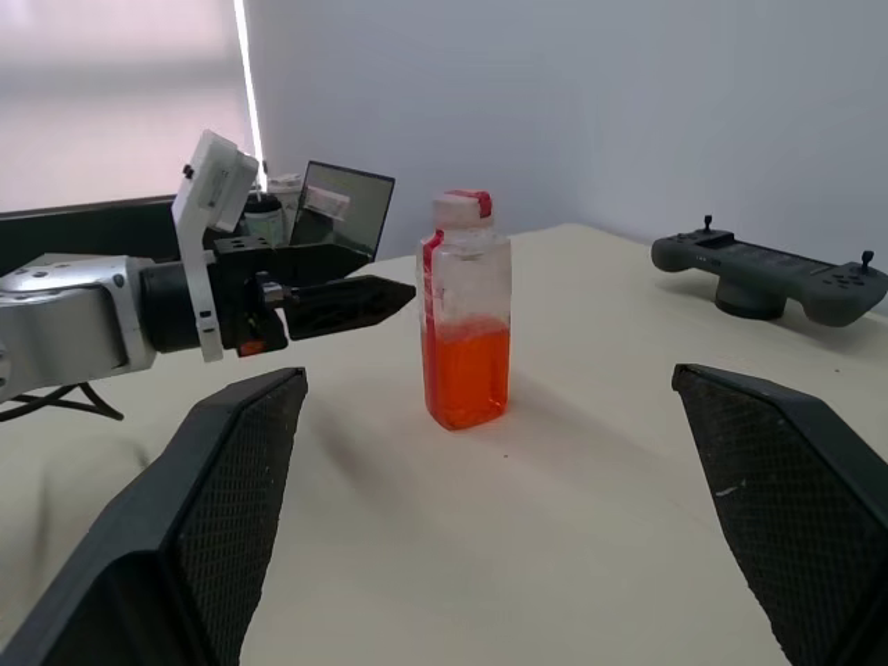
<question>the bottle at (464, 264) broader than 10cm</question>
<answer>no</answer>
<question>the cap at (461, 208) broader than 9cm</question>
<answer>no</answer>
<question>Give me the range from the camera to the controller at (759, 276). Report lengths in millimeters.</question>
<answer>516mm</answer>
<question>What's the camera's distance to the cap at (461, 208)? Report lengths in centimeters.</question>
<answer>34.8cm</answer>
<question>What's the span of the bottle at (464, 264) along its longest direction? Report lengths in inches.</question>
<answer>6.4in</answer>
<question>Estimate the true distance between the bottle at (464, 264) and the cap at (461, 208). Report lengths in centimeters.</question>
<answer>3.5cm</answer>
